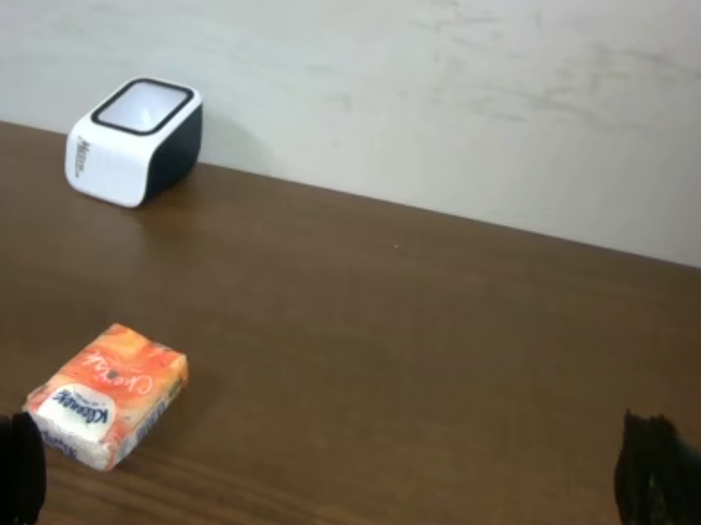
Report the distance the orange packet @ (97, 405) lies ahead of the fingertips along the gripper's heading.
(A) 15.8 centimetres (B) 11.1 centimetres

A

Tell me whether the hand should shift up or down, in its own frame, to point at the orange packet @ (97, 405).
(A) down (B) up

A

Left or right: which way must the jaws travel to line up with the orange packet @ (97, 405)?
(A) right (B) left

B

